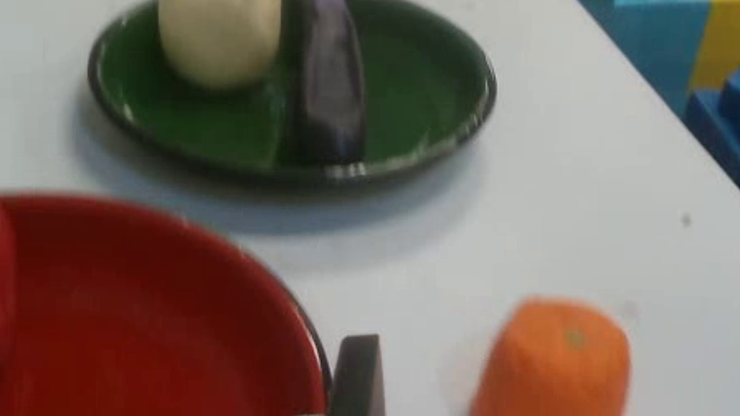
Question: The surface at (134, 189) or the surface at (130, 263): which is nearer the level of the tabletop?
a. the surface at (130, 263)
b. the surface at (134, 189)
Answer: b

